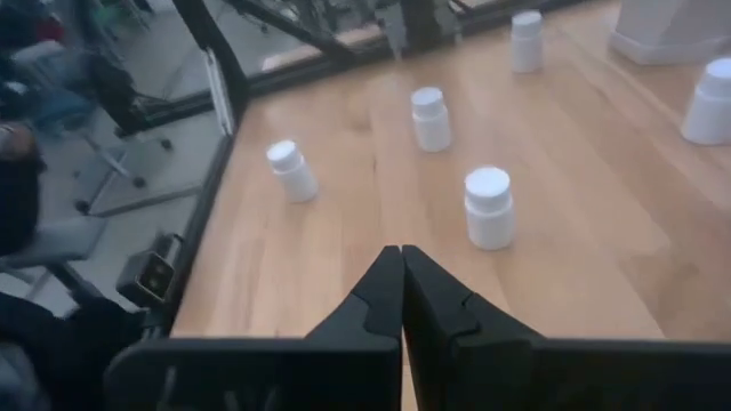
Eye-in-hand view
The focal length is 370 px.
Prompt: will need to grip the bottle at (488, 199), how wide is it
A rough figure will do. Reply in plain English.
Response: The bottle at (488, 199) measures 37 millimeters across.

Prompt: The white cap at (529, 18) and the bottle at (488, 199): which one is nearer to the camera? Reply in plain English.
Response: Of the white cap at (529, 18) and the bottle at (488, 199), the lower depth value goes to the bottle.

